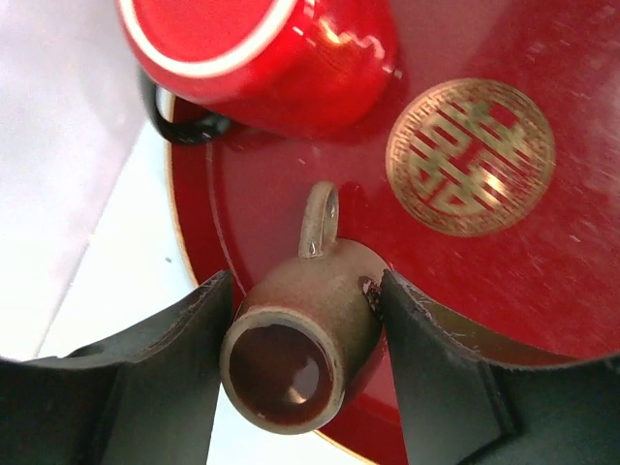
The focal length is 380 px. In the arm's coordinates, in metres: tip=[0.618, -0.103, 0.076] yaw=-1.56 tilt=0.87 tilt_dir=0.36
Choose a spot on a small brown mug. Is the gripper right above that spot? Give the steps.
Small brown mug: pixel (310, 310)
Spot straight below the gripper: (308, 280)
Gap right in the picture ≈ 0.017 m
Gap up in the picture ≈ 0.000 m
Picture right, in the arm's axes = (cos(yaw), sin(yaw)) = (cos(-1.56), sin(-1.56)) = (0.011, -1.000)
Picture up, in the arm's axes = (-sin(yaw), cos(yaw)) = (1.000, 0.011)
Move = gap right × picture right + gap up × picture up = 0.017 × (0.011, -1.000) + 0.000 × (1.000, 0.011) = (0.000, -0.017) m
Target = tip + move = (0.618, -0.103) + (0.000, -0.017) = (0.618, -0.120) m
Length of the move = √(0.000² + (-0.017)²) = 0.017 m
Lined up (within 0.02 m)? 0.017 < 0.02, so yes
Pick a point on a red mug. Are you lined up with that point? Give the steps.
Red mug: pixel (320, 68)
Spot straight below the gripper: (308, 280)
Gap right in the picture ≈ 0.011 m
Gap up in the picture ≈ 0.076 m
Picture right, in the arm's axes = (cos(yaw), sin(yaw)) = (cos(-1.56), sin(-1.56)) = (0.011, -1.000)
Picture up, in the arm's axes = (-sin(yaw), cos(yaw)) = (1.000, 0.011)
Move = gap right × picture right + gap up × picture up = 0.011 × (0.011, -1.000) + 0.076 × (1.000, 0.011) = (0.076, -0.010) m
Target = tip + move = (0.618, -0.103) + (0.076, -0.010) = (0.694, -0.113) m
Length of the move = √(0.076² + (-0.010)²) = 0.077 m
Lined up (within 0.02 m)? 0.077 ≥ 0.02, so no
